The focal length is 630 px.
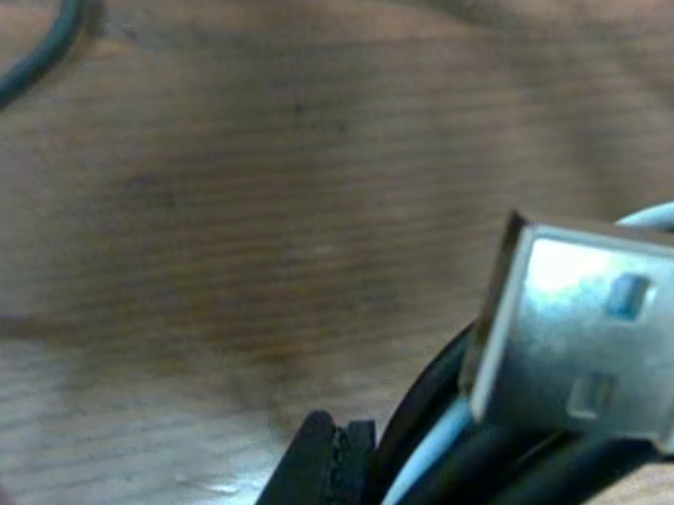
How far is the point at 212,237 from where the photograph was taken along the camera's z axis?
15.4 centimetres

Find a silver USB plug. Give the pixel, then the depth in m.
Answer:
[597,346], 0.053 m

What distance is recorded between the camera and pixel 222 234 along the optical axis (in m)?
0.15

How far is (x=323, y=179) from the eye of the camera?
16.0cm

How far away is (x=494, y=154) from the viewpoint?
168mm

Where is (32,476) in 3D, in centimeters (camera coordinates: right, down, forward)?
(-6.6, 4.9, 14.5)

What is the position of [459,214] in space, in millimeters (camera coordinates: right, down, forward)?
(33, -10, 165)

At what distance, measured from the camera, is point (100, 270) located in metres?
0.15

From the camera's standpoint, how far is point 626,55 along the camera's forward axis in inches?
6.96

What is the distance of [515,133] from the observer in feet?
0.56

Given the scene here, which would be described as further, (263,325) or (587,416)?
(263,325)

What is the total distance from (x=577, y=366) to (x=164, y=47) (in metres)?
0.13

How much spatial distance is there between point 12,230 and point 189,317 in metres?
0.04

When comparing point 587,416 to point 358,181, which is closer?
point 587,416

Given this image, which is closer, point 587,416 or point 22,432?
point 587,416

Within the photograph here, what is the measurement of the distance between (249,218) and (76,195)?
3.9 cm

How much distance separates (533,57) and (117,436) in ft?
0.47

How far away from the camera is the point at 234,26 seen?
0.517 ft
